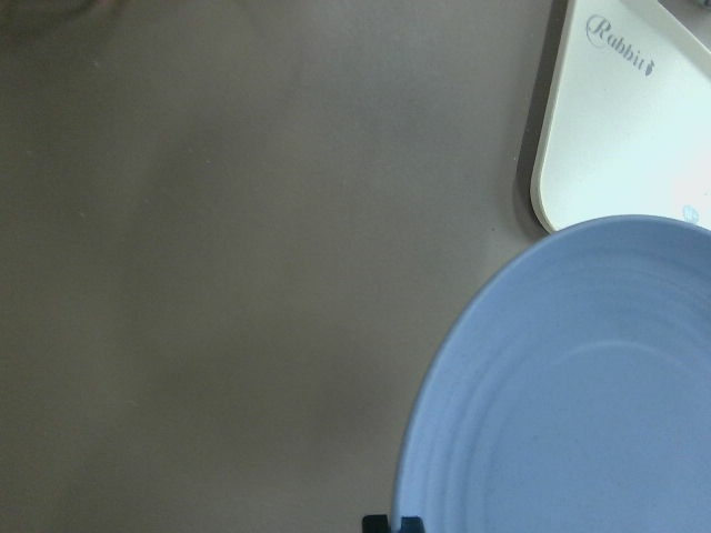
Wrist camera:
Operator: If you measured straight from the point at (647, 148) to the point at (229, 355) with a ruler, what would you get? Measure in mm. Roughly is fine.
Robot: 382 mm
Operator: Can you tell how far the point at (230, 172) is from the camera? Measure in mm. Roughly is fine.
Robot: 255 mm
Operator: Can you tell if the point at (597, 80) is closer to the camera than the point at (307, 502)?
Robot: no
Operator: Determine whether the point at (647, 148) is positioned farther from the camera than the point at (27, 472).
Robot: yes
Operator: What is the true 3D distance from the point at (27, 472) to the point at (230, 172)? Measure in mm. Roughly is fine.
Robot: 157 mm
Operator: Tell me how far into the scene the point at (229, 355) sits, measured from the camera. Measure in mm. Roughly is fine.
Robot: 255 mm
